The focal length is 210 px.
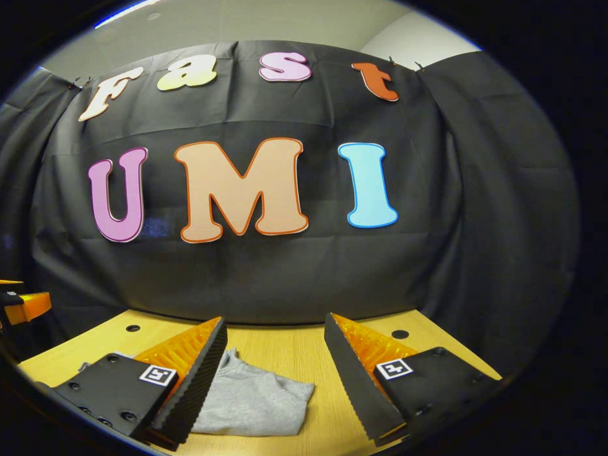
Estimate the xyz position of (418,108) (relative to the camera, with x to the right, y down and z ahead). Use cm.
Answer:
(52.8, -57.9, 65.7)

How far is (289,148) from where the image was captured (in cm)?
55.5

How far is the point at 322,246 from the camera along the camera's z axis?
0.56 m

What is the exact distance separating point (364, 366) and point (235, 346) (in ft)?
1.78

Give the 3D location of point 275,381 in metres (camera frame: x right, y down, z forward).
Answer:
(-0.042, 0.360, 0.319)

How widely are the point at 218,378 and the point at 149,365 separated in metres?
0.42

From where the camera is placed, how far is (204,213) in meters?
0.51

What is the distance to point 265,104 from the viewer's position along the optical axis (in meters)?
0.55

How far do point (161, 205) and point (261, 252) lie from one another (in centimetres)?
32.4

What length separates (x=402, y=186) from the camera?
0.60 m

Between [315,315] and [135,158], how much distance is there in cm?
75.9

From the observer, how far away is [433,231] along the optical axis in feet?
1.95

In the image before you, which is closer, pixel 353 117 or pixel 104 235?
pixel 104 235

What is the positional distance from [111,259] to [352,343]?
0.73 m

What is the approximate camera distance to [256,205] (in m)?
0.54

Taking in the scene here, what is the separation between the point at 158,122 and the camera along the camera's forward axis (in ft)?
1.50

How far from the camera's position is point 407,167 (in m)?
0.61

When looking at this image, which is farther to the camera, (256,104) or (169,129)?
(256,104)

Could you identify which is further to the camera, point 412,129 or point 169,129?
point 412,129

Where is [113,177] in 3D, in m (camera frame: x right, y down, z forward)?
(-0.575, -0.188, 0.423)

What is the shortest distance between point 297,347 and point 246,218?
0.43 m
